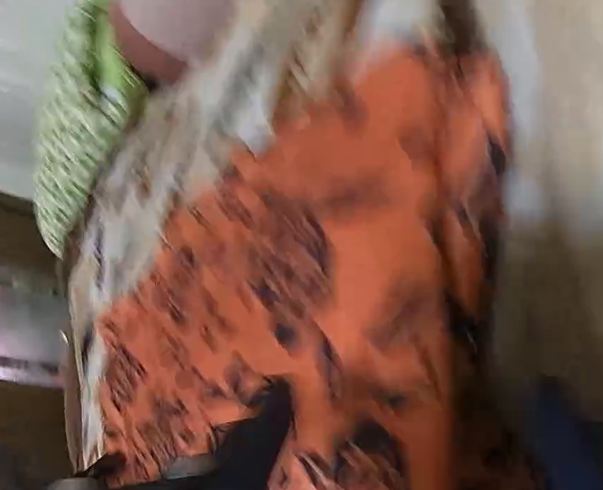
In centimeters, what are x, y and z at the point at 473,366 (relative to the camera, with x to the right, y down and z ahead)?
(6.4, 4.6, 14.9)

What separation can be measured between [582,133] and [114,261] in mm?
710

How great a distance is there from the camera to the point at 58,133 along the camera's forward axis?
2.338 feet

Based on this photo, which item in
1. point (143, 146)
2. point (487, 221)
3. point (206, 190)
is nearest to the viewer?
point (487, 221)

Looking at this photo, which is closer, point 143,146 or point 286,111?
point 286,111

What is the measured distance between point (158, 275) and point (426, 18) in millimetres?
334

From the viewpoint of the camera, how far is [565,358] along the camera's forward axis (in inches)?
4.75

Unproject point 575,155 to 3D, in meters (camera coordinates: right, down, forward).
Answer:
(0.087, -0.031, 0.117)

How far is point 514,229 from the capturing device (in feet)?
0.494

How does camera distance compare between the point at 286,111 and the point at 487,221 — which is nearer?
the point at 487,221

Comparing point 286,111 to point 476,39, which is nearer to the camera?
point 476,39

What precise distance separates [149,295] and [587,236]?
406 millimetres

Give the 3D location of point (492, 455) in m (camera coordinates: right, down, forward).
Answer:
(0.064, 0.075, 0.128)

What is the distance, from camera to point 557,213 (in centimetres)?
12.8

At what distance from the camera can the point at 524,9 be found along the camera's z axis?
147 mm

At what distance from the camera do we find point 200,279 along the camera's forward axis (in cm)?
32.9

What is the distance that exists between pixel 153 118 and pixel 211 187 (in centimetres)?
39.6

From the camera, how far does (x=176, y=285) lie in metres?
0.370

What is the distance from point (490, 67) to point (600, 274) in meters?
0.107

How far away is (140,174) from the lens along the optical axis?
0.667 meters

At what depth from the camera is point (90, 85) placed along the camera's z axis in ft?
2.260

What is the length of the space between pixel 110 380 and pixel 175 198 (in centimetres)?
23.1

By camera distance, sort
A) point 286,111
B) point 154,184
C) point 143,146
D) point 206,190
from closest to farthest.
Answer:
point 286,111, point 206,190, point 154,184, point 143,146
